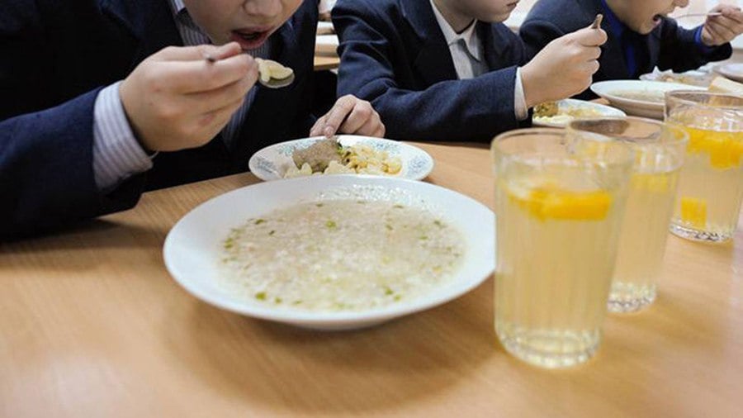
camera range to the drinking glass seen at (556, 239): 0.504 m
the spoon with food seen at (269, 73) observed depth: 0.810 m
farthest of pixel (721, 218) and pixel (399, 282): Pixel (721, 218)
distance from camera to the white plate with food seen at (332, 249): 0.608 m
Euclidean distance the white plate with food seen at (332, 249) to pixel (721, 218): 0.309 m
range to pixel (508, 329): 0.535 m
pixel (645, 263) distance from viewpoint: 0.581 m
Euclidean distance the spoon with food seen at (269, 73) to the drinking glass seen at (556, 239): 0.394 m
